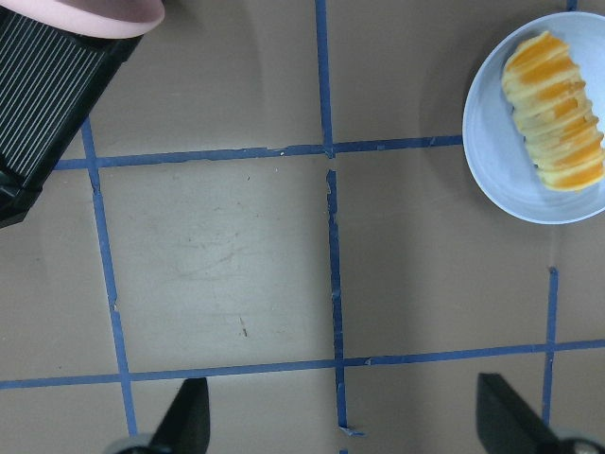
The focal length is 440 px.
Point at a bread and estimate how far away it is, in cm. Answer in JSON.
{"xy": [543, 84], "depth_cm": 39.5}
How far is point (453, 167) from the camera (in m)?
0.457
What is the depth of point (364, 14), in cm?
42.3
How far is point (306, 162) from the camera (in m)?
0.450
